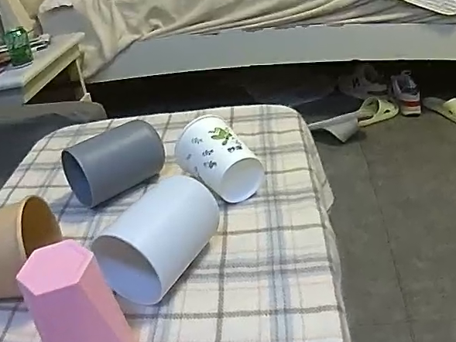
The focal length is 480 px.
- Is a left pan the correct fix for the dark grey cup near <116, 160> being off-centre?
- Yes
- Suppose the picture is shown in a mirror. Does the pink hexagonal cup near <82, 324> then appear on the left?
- No
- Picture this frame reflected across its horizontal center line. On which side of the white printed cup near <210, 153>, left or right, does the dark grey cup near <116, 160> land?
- Left
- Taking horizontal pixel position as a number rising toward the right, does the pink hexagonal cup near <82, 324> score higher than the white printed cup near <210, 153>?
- No
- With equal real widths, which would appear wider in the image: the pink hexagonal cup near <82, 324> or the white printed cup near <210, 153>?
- The pink hexagonal cup
